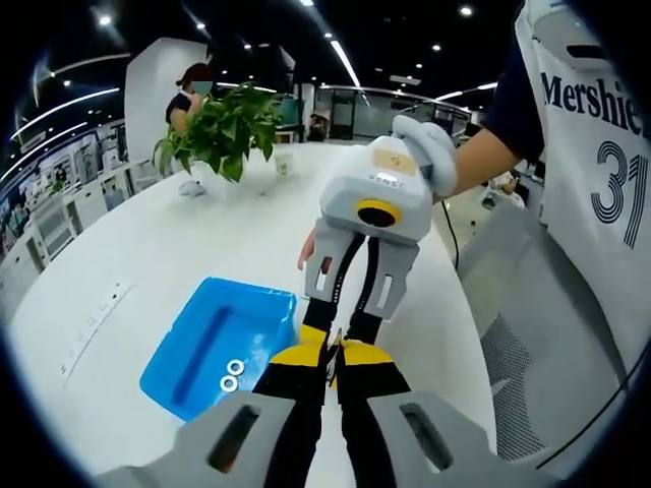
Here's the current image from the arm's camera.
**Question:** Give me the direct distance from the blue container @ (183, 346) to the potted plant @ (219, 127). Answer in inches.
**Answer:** Around 18.6 inches, point to point.

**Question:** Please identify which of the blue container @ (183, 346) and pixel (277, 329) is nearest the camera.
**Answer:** Closer: the blue container @ (183, 346)

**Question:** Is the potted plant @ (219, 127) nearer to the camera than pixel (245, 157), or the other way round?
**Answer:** Closer: the potted plant @ (219, 127)

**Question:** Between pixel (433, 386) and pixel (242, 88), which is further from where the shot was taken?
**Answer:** Pixel (242, 88) sits farther back.

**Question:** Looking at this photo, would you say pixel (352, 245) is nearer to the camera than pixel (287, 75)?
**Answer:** yes

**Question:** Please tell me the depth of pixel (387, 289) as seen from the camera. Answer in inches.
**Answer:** Pixel (387, 289) sits about 6.2 inches away.

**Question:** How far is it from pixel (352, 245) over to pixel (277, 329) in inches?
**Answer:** Approximately 5.9 inches.

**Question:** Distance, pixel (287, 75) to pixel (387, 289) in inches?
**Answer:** roughly 78.6 inches

